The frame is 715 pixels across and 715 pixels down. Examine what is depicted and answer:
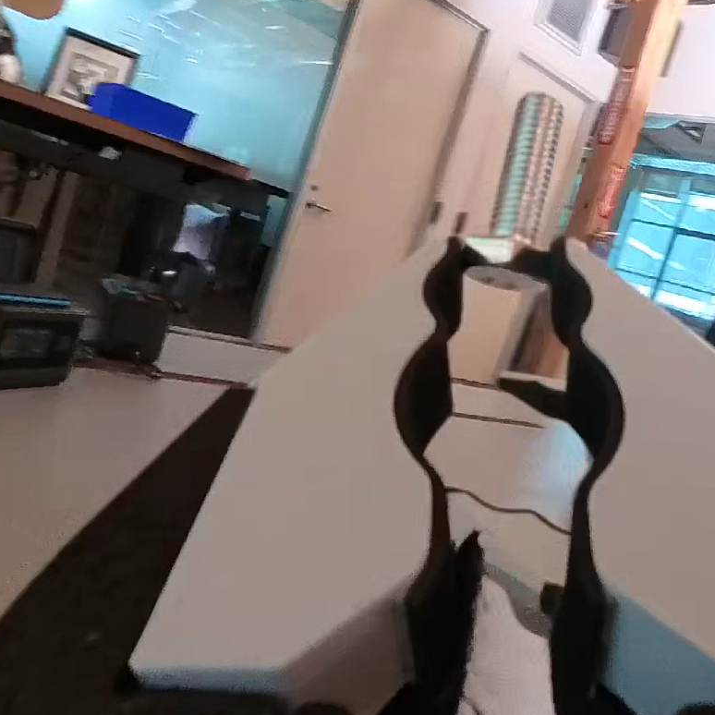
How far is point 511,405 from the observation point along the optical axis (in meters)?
0.991

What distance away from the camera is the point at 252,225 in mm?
4542

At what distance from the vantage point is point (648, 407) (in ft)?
0.285

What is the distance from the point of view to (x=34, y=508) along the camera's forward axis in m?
0.346

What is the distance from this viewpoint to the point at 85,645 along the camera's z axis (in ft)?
0.240
